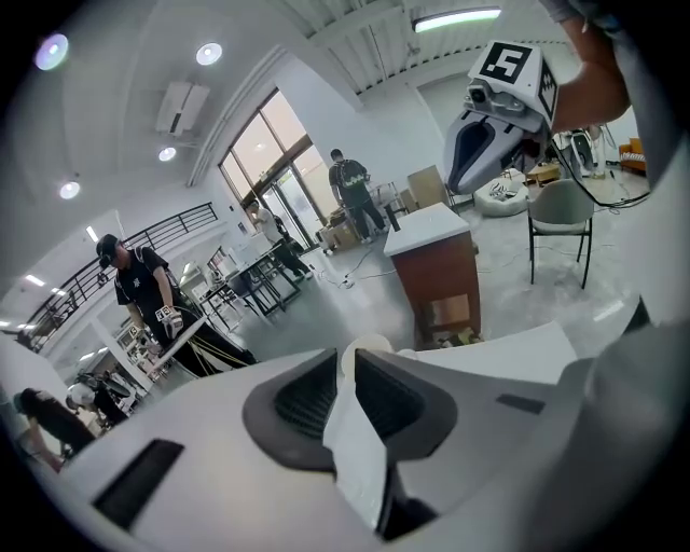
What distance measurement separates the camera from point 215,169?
405.6 cm

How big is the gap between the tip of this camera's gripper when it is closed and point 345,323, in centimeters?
127.4

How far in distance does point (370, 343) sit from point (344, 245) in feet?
10.493

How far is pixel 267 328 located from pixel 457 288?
6.725 feet

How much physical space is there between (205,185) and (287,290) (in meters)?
5.610

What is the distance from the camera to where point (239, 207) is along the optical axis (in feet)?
15.253

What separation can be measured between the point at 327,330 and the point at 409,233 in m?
1.021

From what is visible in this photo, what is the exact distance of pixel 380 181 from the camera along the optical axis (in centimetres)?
302.7

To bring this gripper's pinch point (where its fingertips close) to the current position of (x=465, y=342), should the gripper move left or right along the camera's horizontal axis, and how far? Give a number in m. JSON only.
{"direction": "right", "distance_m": 0.522}

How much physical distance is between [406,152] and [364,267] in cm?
247.3

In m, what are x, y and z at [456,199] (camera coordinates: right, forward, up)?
(2.178, 2.638, 1.428)

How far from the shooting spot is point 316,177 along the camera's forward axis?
3689 mm

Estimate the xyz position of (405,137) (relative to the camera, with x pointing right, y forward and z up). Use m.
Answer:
(1.153, 2.417, 2.553)

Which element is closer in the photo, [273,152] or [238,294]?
[238,294]

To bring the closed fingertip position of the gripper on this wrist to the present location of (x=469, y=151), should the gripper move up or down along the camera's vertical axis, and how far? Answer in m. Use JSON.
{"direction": "up", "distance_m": 0.193}

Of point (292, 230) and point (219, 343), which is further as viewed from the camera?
point (292, 230)

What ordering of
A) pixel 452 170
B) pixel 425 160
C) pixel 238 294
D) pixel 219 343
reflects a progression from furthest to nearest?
pixel 425 160 → pixel 238 294 → pixel 219 343 → pixel 452 170

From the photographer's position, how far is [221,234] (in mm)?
5095

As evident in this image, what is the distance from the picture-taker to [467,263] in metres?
0.643

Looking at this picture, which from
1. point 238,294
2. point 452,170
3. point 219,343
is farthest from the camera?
point 238,294

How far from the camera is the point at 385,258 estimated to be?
6.643 ft

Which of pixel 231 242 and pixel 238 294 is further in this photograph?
pixel 231 242

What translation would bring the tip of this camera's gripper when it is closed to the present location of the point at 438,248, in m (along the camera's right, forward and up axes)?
(0.410, 0.552, 0.164)

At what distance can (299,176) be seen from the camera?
148.28 inches

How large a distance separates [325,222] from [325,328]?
11.175 feet

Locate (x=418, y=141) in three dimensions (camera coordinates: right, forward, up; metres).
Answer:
(1.390, 2.390, 2.463)

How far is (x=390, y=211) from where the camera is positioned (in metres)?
0.904
